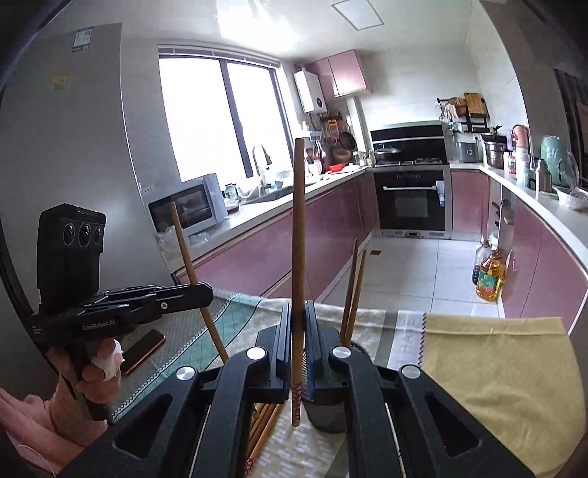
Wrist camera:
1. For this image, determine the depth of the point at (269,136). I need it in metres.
2.055 metres
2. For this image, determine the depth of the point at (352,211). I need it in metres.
1.980 metres
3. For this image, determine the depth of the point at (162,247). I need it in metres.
0.686 metres
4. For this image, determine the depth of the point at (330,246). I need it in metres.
1.680 metres
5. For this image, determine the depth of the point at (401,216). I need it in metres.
2.217 metres
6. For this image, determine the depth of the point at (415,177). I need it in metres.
1.922 metres
